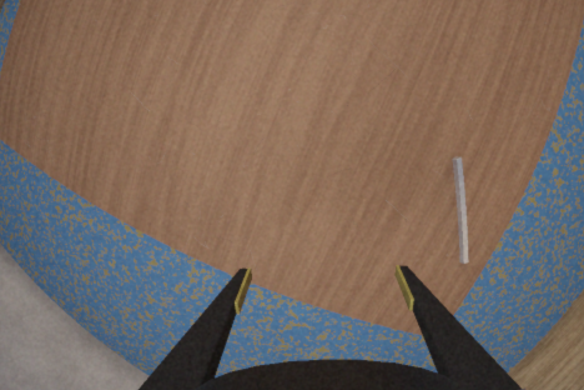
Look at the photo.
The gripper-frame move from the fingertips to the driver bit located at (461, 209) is 0.087 metres to the right, 0.020 metres up and 0.035 metres forward.
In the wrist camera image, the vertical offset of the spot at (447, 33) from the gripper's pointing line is 0.128 metres up.
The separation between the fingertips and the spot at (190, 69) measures 0.139 metres.
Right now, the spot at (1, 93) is 0.303 metres from the gripper tips.
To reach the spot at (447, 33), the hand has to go right.
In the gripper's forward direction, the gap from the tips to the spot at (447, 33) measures 0.042 metres.
